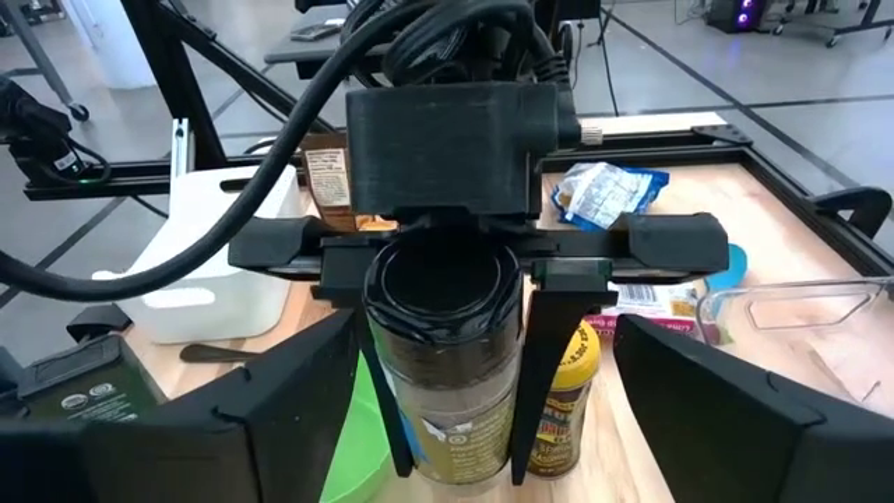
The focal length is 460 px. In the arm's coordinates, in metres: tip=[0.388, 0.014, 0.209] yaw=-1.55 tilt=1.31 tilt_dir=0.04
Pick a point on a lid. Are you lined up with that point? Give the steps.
Lid: at (579, 365)
Going straight down, the gripper lands: below the image
Gap right in the image ≈ 0.051 m
Gap up in the image ≈ 0.083 m
Image right, in the arm's axes = (cos(yaw), sin(yaw)) = (cos(-1.55), sin(-1.55)) = (0.021, -1.000)
Image up, in the arm's axes = (-sin(yaw), cos(yaw)) = (1.000, 0.021)
Move = gap right × image right + gap up × image up = 0.051 × (0.021, -1.000) + 0.083 × (1.000, 0.021) = (0.084, -0.049) m
Goal = tip + move = (0.388, 0.014) + (0.084, -0.049) = (0.472, -0.035) m
Length of the move = √(0.084² + (-0.049)²) = 0.097 m
Lined up (within 0.02 m)? 0.097 ≥ 0.02, so no
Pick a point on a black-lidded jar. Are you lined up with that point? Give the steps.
Black-lidded jar: at (442, 294)
Going straight down, the gripper lands: below the image
Gap right in the image ≈ -0.013 m
Gap up in the image ≈ 0.016 m
Image right, in the arm's axes = (cos(yaw), sin(yaw)) = (cos(-1.55), sin(-1.55)) = (0.021, -1.000)
Image up, in the arm's axes = (-sin(yaw), cos(yaw)) = (1.000, 0.021)
Move = gap right × image right + gap up × image up = -0.013 × (0.021, -1.000) + 0.016 × (1.000, 0.021) = (0.016, 0.013) m
Goal = tip + move = (0.388, 0.014) + (0.016, 0.013) = (0.404, 0.027) m
Length of the move = √(0.016² + 0.013²) = 0.021 m
Lined up (within 0.02 m)? 0.021 ≥ 0.02, so no
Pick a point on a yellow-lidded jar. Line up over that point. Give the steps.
Yellow-lidded jar: at (551, 463)
Going straight down, the gripper lands: below the image
Gap right in the image ≈ 0.042 m
Gap up in the image ≈ 0.080 m
Image right, in the arm's axes = (cos(yaw), sin(yaw)) = (cos(-1.55), sin(-1.55)) = (0.021, -1.000)
Image up, in the arm's axes = (-sin(yaw), cos(yaw)) = (1.000, 0.021)
Move = gap right × image right + gap up × image up = 0.042 × (0.021, -1.000) + 0.080 × (1.000, 0.021) = (0.081, -0.040) m
Goal = tip + move = (0.388, 0.014) + (0.081, -0.040) = (0.469, -0.026) m
Length of the move = √(0.081² + (-0.040)²) = 0.090 m
Lined up already (within 0.02 m)? 0.090 ≥ 0.02, so no
